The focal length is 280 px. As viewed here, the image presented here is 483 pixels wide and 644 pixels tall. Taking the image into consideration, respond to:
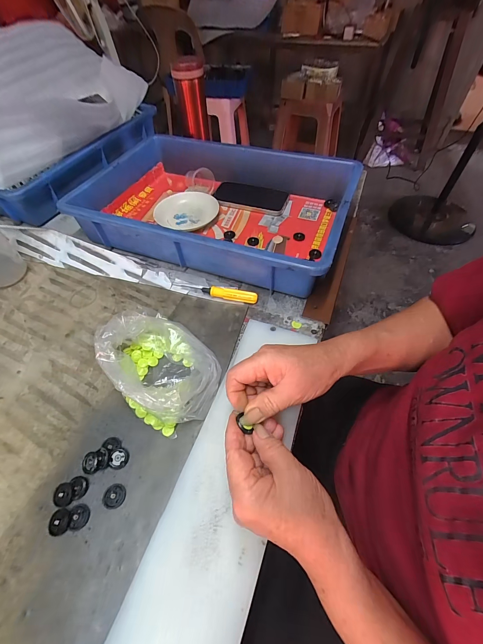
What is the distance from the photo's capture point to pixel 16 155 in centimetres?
47.1

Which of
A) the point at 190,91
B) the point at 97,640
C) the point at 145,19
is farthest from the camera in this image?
the point at 145,19

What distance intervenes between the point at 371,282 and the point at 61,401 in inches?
47.98

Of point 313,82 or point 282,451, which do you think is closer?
point 282,451

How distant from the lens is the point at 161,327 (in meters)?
0.362

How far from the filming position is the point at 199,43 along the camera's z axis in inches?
54.82

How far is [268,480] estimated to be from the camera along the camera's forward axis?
213 mm

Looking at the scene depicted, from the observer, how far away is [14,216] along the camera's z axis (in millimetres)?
510

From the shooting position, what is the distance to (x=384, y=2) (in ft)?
3.846

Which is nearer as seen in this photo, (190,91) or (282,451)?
(282,451)

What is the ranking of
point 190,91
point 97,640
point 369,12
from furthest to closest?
point 369,12, point 190,91, point 97,640

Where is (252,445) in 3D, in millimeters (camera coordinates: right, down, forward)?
(10, 109, 250)

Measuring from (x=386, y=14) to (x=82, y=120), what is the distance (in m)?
1.442

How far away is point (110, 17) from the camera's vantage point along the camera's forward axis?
4.498ft

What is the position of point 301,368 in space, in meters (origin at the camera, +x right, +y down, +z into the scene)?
(0.054, 0.042, 0.252)

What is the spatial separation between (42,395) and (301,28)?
1567 mm

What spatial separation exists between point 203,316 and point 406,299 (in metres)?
1.052

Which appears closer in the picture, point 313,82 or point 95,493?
point 95,493

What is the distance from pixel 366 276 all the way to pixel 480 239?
1.853 ft

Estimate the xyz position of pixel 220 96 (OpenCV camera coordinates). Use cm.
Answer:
(-9.6, -103.9, 130.4)

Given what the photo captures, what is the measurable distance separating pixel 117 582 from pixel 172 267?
1.239 feet

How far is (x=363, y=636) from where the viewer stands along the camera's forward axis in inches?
6.88

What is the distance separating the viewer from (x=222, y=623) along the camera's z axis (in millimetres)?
211
